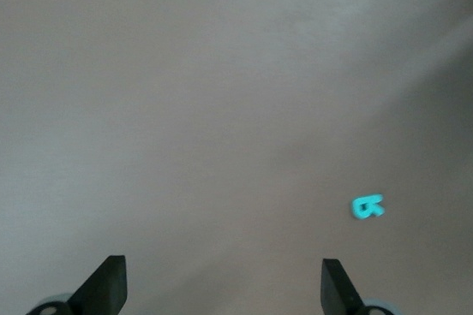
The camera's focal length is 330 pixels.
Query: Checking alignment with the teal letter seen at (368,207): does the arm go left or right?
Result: Right, judging by the image.
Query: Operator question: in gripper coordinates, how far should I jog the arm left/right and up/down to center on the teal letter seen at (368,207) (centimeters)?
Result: Go 15.8 centimeters to the right and 2.9 centimeters down.
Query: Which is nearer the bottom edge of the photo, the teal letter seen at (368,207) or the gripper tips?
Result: The gripper tips are nearer the bottom of the photo than the teal letter seen at (368,207).
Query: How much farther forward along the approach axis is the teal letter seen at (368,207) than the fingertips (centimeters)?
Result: Roughly 23.3 centimeters.
